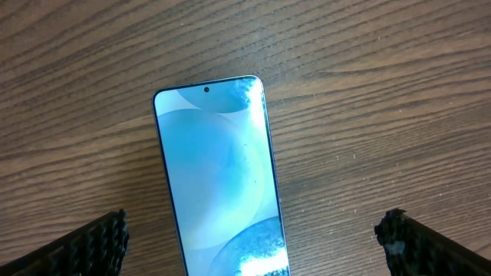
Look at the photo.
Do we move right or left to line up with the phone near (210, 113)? left
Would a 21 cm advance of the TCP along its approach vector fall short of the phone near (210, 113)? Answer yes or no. no
